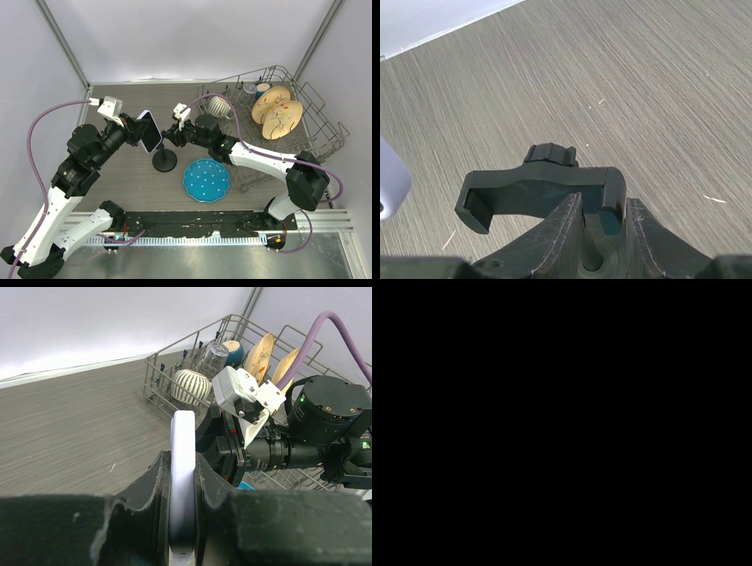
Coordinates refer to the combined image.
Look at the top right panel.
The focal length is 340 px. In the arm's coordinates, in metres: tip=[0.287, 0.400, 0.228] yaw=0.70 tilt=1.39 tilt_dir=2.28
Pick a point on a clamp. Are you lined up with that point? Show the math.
Clamp: pixel (526, 192)
Spot straight below the gripper: (602, 206)
Gap right in the image ≈ -0.036 m
Gap up in the image ≈ 0.008 m
Image right, in the arm's axes = (cos(yaw), sin(yaw)) = (cos(0.70), sin(0.70)) = (0.765, 0.644)
Image up, in the arm's axes = (-sin(yaw), cos(yaw)) = (-0.644, 0.765)
Move = gap right × image right + gap up × image up = -0.036 × (0.765, 0.644) + 0.008 × (-0.644, 0.765) = (-0.033, -0.017) m
Goal = tip + move = (0.287, 0.400) + (-0.033, -0.017) = (0.254, 0.383) m
Length of the move = √((-0.033)² + (-0.017)²) = 0.037 m
Lined up (within 0.02 m)? 0.037 ≥ 0.02, so no
